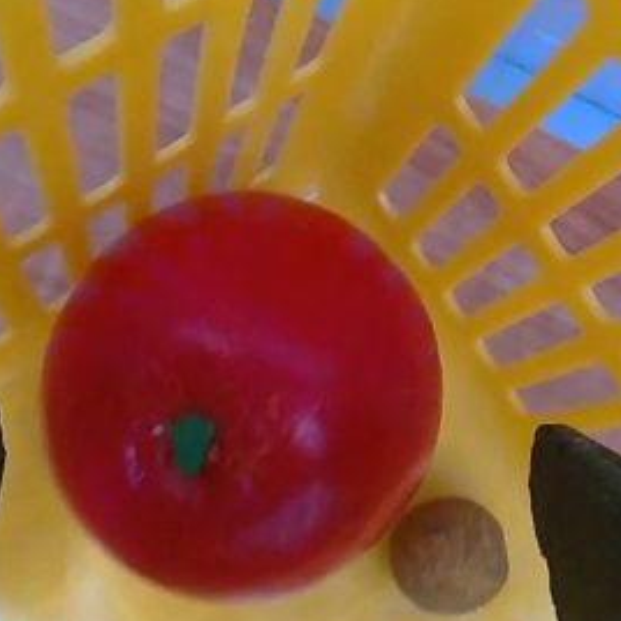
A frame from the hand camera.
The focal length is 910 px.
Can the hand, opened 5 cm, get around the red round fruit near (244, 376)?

Nope.

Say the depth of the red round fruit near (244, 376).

0.148 m.

